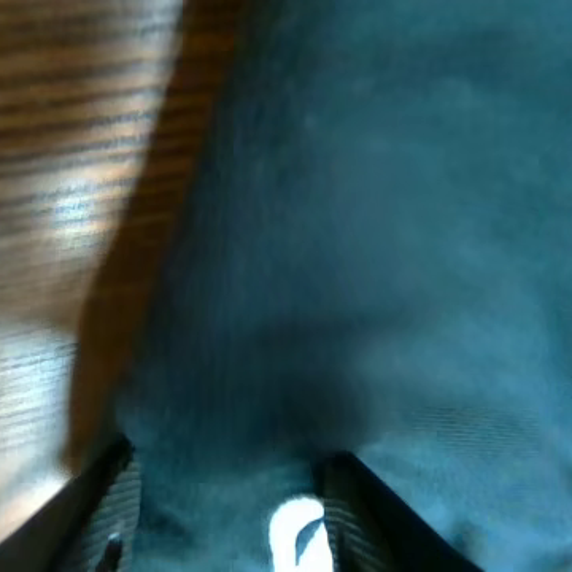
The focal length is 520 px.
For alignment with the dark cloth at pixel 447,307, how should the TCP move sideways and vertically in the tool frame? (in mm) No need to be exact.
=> right 50 and up 15
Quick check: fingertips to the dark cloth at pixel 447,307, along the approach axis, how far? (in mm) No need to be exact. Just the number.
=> 36
